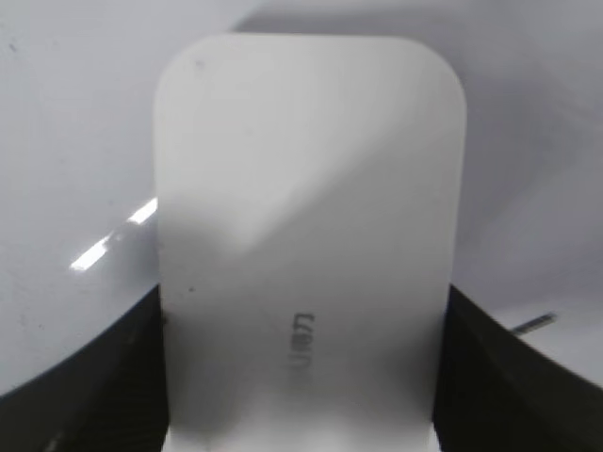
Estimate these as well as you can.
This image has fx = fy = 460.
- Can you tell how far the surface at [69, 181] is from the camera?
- I'd estimate 140 millimeters.
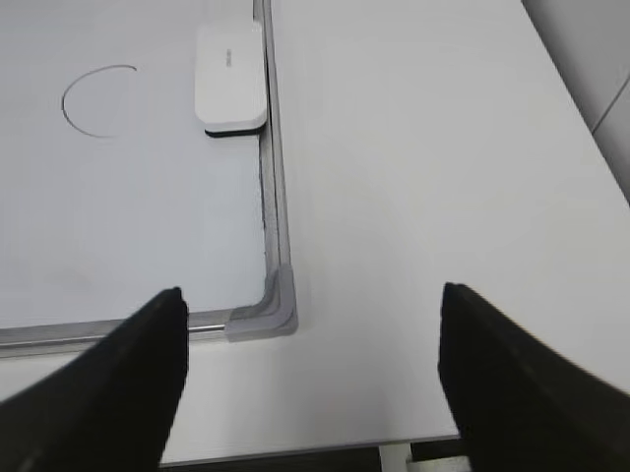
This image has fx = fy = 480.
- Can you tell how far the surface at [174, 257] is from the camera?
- I'd estimate 356 millimeters.
